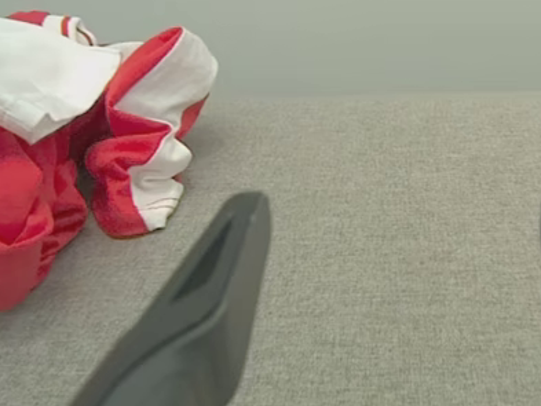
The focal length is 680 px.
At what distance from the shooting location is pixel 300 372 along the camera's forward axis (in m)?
0.252

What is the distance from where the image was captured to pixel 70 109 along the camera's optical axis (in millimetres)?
317

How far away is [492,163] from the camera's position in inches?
14.06

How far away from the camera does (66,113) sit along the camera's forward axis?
0.310m

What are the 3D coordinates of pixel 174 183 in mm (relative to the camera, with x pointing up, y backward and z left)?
(10, -355, 47)

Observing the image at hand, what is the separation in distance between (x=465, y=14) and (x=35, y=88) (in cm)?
50.9

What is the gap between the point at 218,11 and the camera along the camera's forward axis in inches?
28.49

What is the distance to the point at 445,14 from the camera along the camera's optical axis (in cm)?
69.1

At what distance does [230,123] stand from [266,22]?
0.321 m

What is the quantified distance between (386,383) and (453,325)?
0.129ft

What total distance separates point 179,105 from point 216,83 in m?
0.397

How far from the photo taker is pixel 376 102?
44.9 cm

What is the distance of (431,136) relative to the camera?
15.44 inches

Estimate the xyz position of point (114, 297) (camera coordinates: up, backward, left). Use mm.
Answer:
(-40, -299, 64)

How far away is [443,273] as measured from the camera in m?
0.289

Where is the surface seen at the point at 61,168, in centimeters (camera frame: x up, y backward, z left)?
(1.6, -32.8, 9.4)
